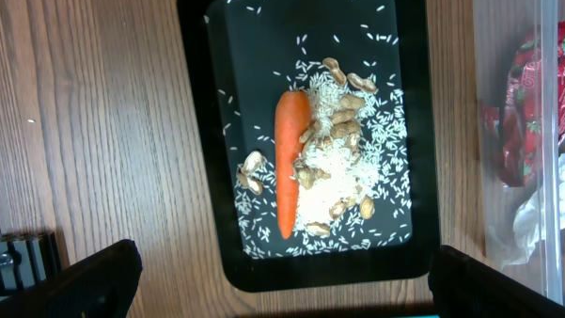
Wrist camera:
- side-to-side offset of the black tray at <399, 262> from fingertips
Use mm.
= right 110
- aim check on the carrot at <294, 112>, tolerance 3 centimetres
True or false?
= True.
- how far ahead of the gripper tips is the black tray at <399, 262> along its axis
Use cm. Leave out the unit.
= 14.7
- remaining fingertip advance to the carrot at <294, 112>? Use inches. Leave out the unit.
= 6.8
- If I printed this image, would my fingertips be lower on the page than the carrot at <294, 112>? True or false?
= True.
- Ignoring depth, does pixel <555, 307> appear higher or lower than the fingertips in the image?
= Lower.
